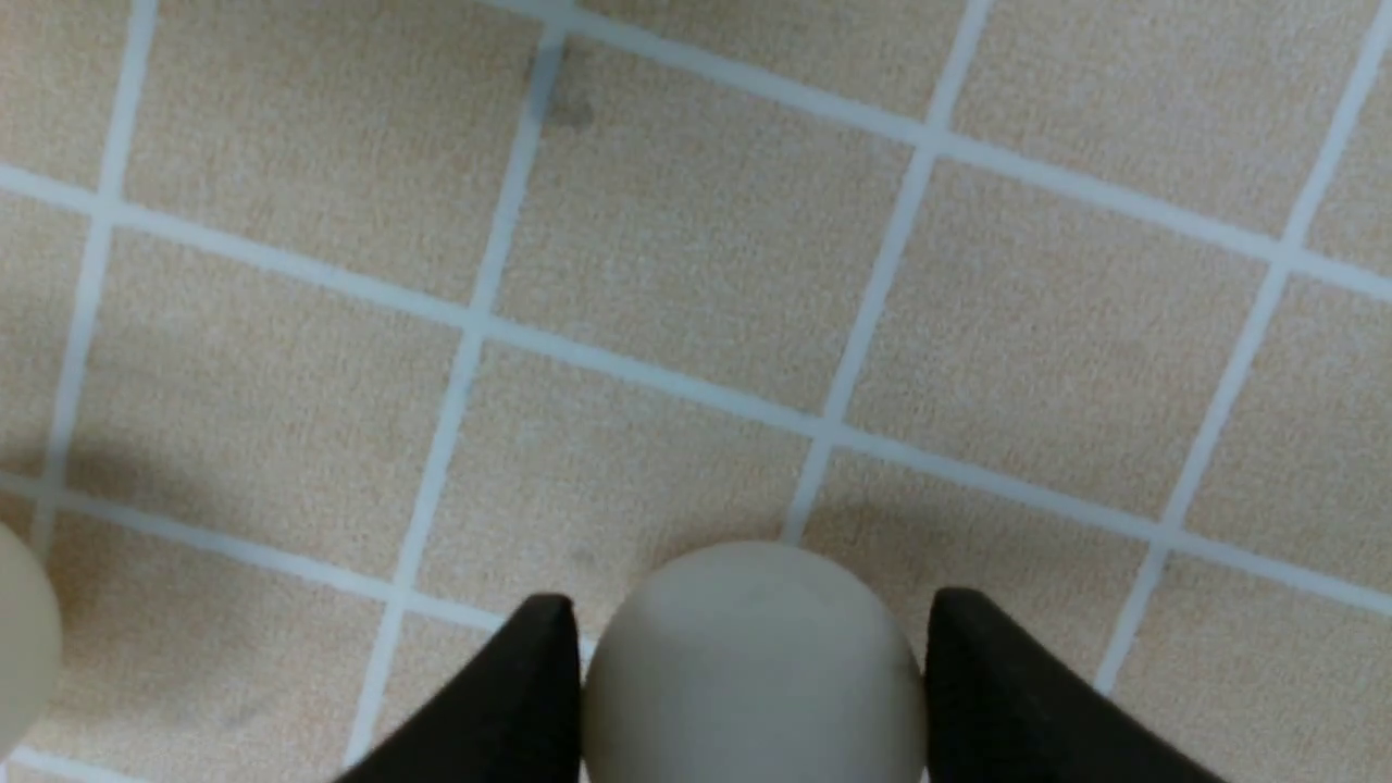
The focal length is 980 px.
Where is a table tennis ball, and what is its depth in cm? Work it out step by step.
Location: (752, 686)
Edges: (592, 662), (916, 662)
Size in pixels = 916 - 592 = 324 px
Actual size ≈ 3.6 cm
Distance from the camera = focal length · actual size / size in pixels = 980 · 3.6 / 324 = 10.9 cm
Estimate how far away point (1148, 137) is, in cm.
12.4
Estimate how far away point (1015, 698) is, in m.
0.088
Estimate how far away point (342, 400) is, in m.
0.129
